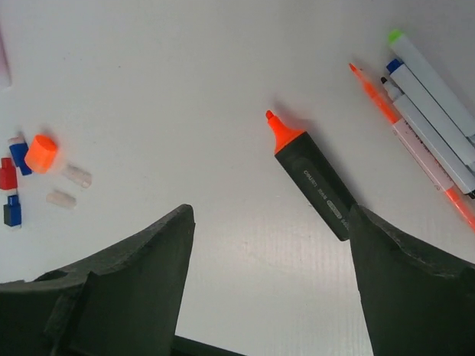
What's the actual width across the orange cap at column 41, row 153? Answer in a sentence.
Width-wise, the orange cap at column 41, row 153 comes in at 2.6 cm.
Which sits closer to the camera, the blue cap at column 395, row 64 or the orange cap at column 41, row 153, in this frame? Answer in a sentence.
Between the blue cap at column 395, row 64 and the orange cap at column 41, row 153, the one closer to the camera is the blue cap.
